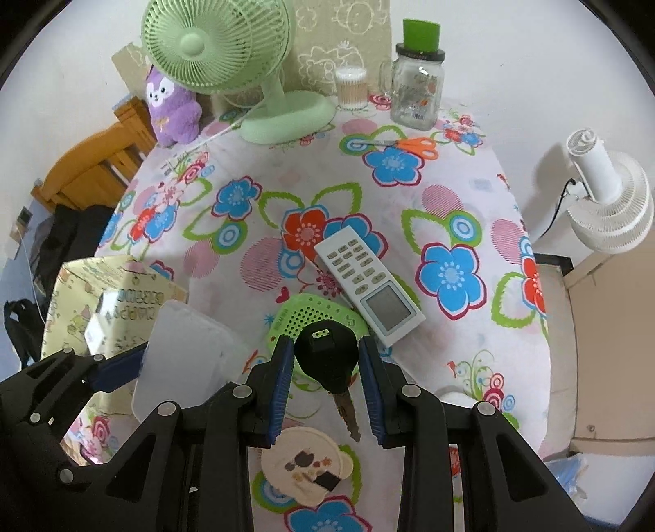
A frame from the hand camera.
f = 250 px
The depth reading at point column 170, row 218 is 33 centimetres.
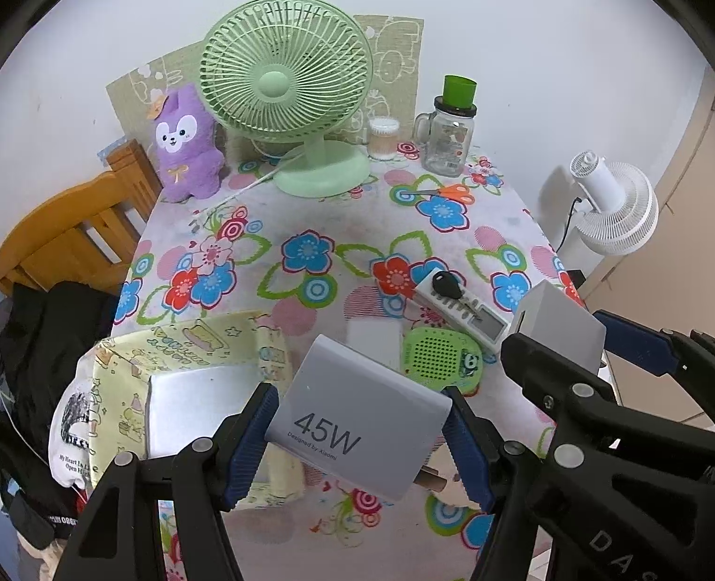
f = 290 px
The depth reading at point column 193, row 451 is 6 centimetres.
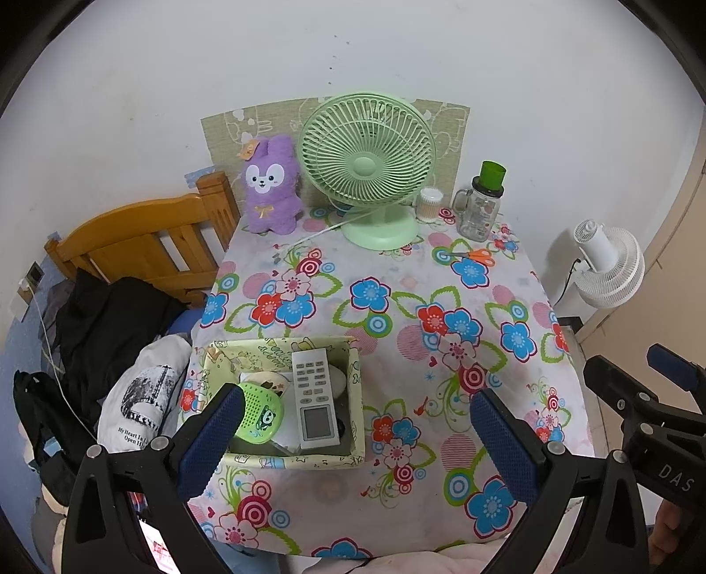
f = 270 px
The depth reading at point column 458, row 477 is 31 centimetres.
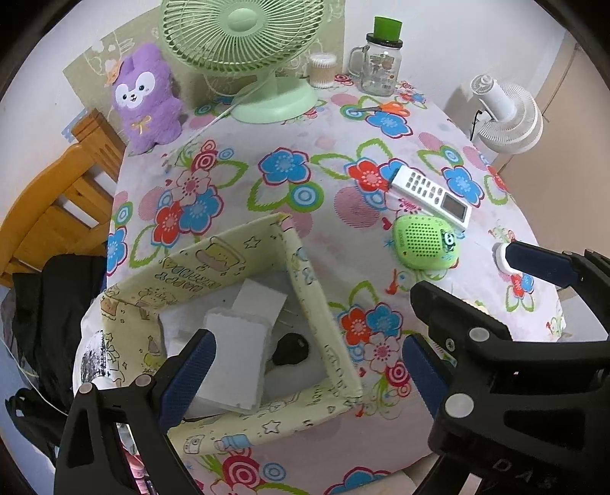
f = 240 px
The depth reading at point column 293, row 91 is 36 centimetres.
